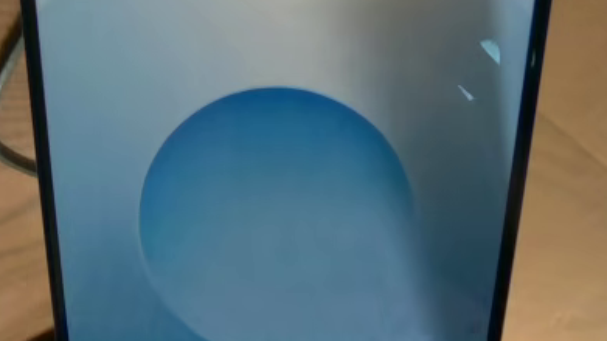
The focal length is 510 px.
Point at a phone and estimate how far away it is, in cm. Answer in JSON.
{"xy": [283, 78], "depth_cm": 7.3}
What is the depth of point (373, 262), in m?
0.080
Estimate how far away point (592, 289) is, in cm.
75.3
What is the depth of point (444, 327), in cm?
8.3
